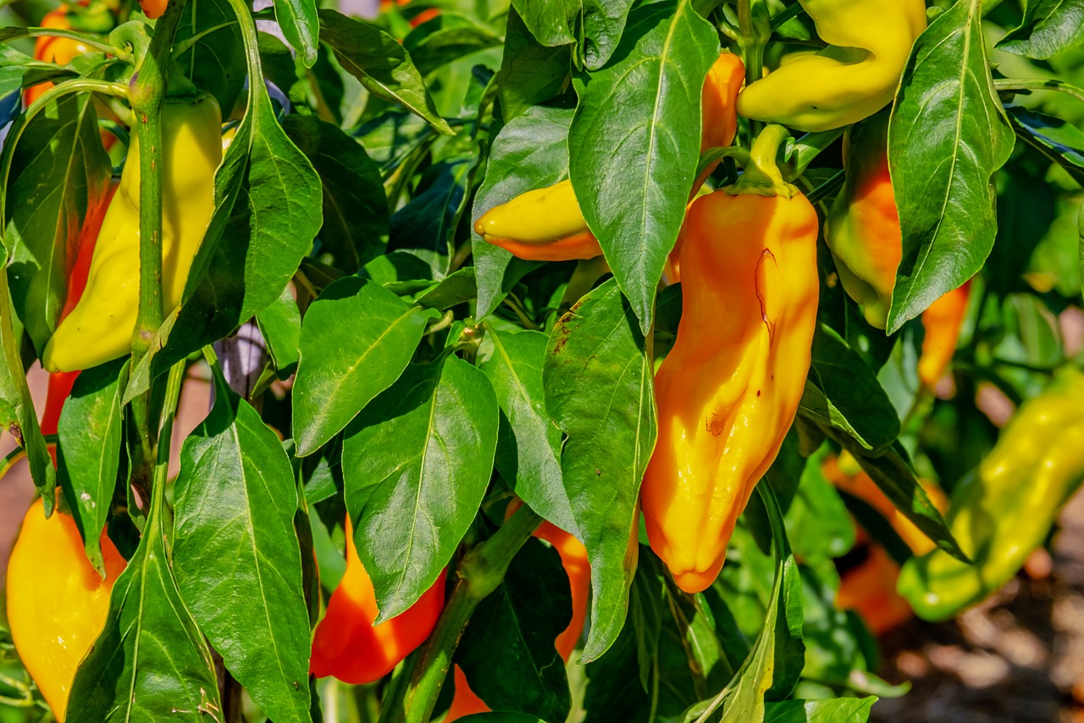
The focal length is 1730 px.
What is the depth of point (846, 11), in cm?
48.1
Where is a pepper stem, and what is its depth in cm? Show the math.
Pixel: (765, 167)
Endpoints: (757, 194), (777, 125)
Size in the image = √((777 - 757)² + (194 - 125)²) = 72 px
True size ≈ 2.1 cm
Depth = focal length × true size / size in the image = 1730 × 2.1 / 72 = 50.5 cm
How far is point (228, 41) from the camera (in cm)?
58.9
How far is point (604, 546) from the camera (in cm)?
48.0
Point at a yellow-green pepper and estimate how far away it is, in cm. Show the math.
Pixel: (123, 235)
Endpoints: (74, 369), (216, 102)
Size in the image = √((216 - 74)² + (369 - 102)²) = 302 px
True size ≈ 9.4 cm
Depth = focal length × true size / size in the image = 1730 × 9.4 / 302 = 53.8 cm
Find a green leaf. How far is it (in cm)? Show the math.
Pixel: (602, 442)
Endpoints: (595, 289), (605, 650)
Size in the image = √((605 - 595)² + (650 - 289)²) = 361 px
True size ≈ 10.1 cm
Depth = focal length × true size / size in the image = 1730 × 10.1 / 361 = 48.4 cm
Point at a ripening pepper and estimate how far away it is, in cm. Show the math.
Pixel: (732, 360)
Endpoints: (683, 588), (781, 130)
Size in the image = √((781 - 683)² + (588 - 130)²) = 468 px
True size ≈ 13.7 cm
Depth = focal length × true size / size in the image = 1730 × 13.7 / 468 = 50.6 cm
